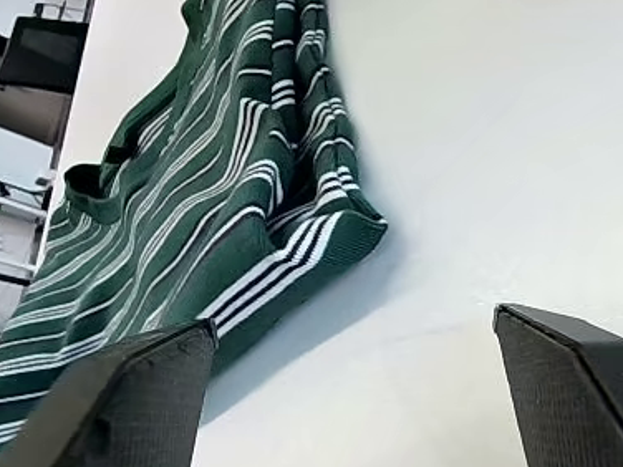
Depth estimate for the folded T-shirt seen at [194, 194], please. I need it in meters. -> 0.254 m.
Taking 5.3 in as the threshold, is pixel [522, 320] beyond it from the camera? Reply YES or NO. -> NO.
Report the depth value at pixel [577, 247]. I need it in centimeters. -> 10.7 cm.
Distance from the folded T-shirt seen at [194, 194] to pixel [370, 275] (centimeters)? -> 13.1 cm.
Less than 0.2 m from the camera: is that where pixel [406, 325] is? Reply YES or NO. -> YES.
